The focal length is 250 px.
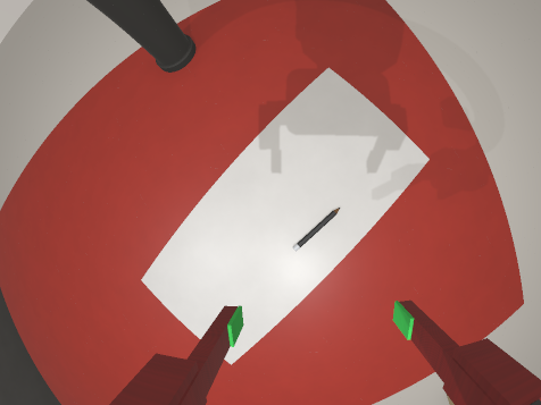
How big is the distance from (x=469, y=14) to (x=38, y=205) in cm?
234.9

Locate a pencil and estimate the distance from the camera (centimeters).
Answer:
(316, 229), 40.3 centimeters

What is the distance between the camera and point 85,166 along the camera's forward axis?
486 millimetres

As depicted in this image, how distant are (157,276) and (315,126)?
41.4 centimetres

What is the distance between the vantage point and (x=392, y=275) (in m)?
0.394

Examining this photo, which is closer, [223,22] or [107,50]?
[223,22]

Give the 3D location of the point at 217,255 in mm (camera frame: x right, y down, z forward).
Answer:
(-96, 94, 435)

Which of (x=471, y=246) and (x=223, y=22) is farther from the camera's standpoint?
(x=223, y=22)

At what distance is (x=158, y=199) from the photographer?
45.4 cm

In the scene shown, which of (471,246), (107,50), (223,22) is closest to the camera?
(471,246)

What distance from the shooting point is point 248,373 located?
429 millimetres

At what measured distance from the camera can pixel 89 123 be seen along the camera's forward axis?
48.8cm

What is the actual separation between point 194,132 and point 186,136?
18mm

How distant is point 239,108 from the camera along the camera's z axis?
43.4 cm

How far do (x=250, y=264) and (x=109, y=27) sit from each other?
6.479ft

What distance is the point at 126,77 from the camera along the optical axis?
47.4cm

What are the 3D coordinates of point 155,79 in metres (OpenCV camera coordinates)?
(-0.257, -0.264, 0.461)

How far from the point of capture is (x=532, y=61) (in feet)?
2.737
